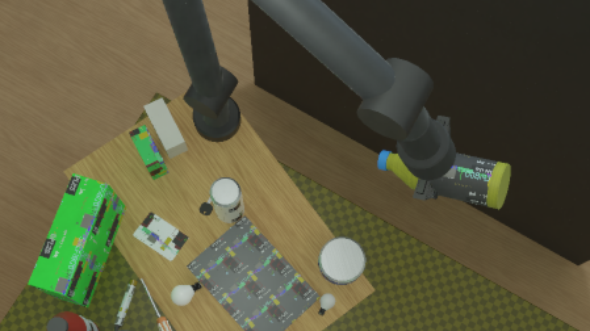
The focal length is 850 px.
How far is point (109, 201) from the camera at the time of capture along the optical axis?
144.9 centimetres

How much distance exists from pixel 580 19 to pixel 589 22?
0.015 m

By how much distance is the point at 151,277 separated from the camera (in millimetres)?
1537

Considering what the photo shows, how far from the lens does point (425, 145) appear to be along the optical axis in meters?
1.085

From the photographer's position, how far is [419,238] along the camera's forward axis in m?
2.284

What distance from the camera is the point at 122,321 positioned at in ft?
4.946

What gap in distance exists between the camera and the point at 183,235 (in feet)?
5.111

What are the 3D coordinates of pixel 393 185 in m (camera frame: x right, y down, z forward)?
(0.272, 0.056, 2.324)

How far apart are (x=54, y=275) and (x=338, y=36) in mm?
677

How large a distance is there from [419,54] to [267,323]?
61.1 cm

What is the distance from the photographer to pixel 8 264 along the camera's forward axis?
225.0cm

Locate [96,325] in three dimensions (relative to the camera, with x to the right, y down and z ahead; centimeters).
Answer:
(-34.9, 28.2, 151.4)

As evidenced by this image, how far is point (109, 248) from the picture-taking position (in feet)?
5.058

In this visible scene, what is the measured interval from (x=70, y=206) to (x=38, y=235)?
0.931 m

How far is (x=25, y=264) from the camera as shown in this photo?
7.383 ft

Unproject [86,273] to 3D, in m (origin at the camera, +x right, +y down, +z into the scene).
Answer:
(-0.348, 0.182, 1.441)

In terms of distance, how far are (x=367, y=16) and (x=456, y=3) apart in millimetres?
261

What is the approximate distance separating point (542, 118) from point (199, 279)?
72.7 centimetres
